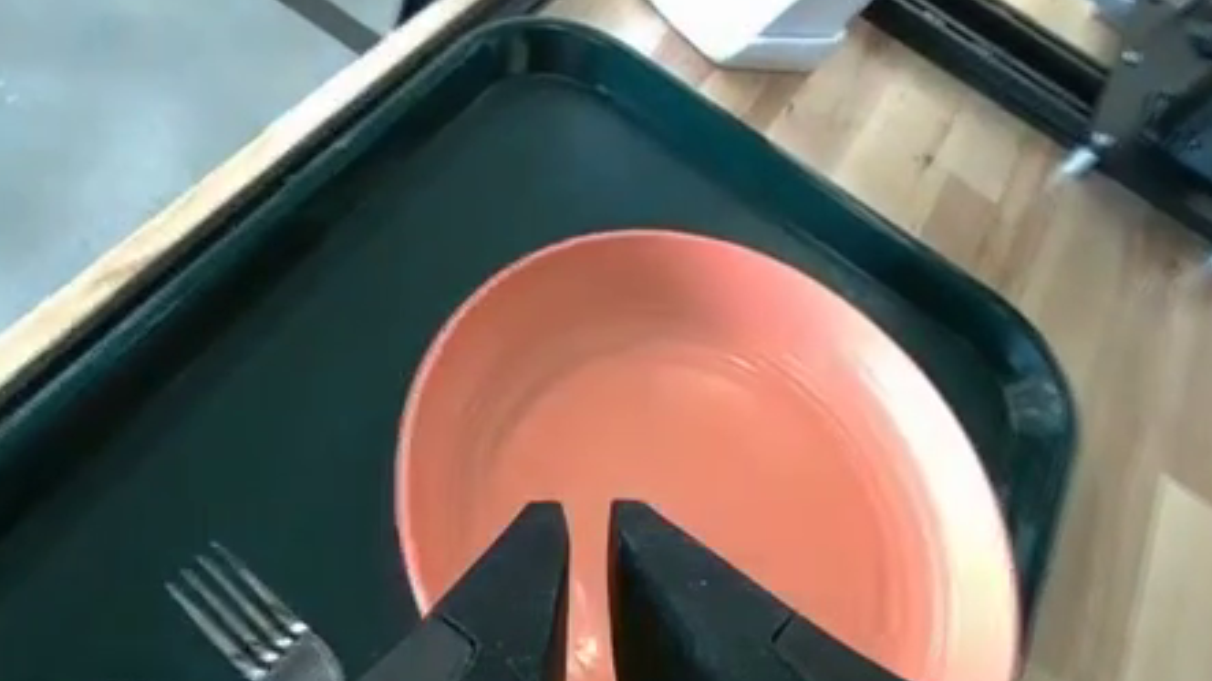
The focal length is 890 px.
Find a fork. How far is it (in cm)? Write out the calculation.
Position in the image: (250, 627)
Edges: (231, 661), (287, 605)
Size in pixels = sqrt((287 - 231)^2 + (661 - 605)^2) = 79 px
Actual size ≈ 2.5 cm
Distance from the camera = focal length * actual size / size in pixels = 890 * 2.5 / 79 = 28.2 cm
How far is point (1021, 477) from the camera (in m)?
0.41
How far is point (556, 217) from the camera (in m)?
0.43
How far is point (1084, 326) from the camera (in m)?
0.49
